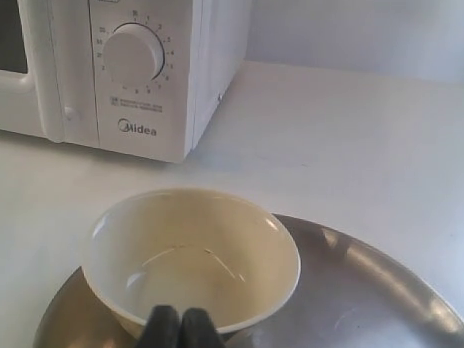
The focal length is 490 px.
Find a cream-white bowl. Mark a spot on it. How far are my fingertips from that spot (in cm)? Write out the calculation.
Where the fingertips would meet: pixel (178, 345), depth ≈ 12.0 cm
Cream-white bowl: pixel (183, 249), depth ≈ 34.9 cm
Forward = object depth - fingertip depth = 34.9 - 12.0 = 22.9 cm
Right of the fingertips ≈ 0.3 cm
Down from the fingertips ≈ -0.7 cm
Total distance = √(forward² + right² + down²) = √(22.9² + 0.3² + (-0.7)²) = 22.9 cm
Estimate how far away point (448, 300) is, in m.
0.326
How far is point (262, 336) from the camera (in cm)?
29.2
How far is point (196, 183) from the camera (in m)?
0.433
